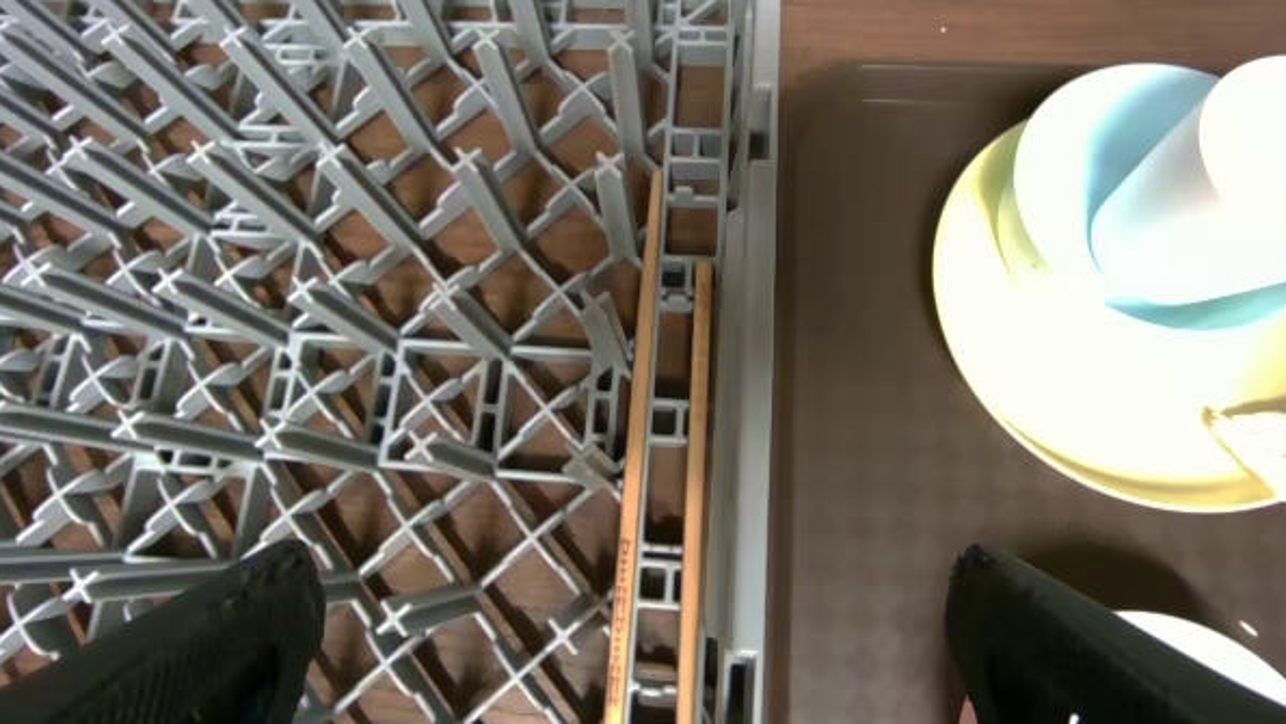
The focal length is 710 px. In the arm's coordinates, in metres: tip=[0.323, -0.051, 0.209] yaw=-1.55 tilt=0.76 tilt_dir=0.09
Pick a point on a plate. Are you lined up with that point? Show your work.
Plate: pixel (1099, 385)
Spot straight below the gripper: (649, 565)
Gap right in the picture: about 0.197 m
Gap up in the picture: about 0.077 m
Picture right, in the arm's axes = (cos(yaw), sin(yaw)) = (cos(-1.55), sin(-1.55)) = (0.021, -1.000)
Picture up, in the arm's axes = (-sin(yaw), cos(yaw)) = (1.000, 0.021)
Move = gap right * picture right + gap up * picture up = 0.197 * (0.021, -1.000) + 0.077 * (1.000, 0.021) = (0.081, -0.195) m
Target = tip + move = (0.323, -0.051) + (0.081, -0.195) = (0.404, -0.246) m
Distance to move = sqrt(0.081^2 + (-0.195)^2) = 0.211 m
Lined up (within 0.02 m)? 0.211 >= 0.02, so no
